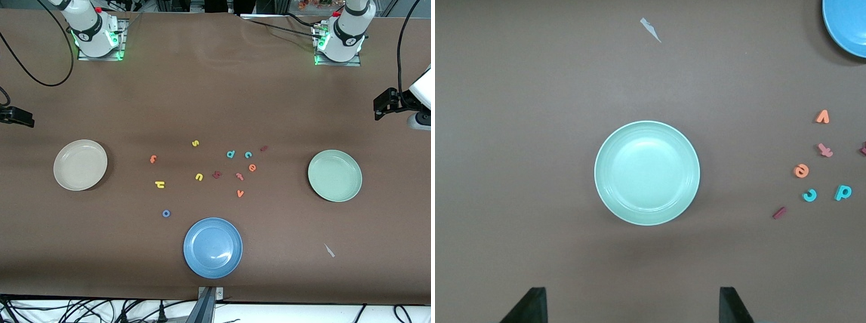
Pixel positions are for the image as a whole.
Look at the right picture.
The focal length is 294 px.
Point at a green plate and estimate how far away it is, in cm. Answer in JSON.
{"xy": [648, 173], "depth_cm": 56.7}
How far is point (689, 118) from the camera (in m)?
0.557
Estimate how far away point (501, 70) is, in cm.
54.9
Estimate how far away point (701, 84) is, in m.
0.548
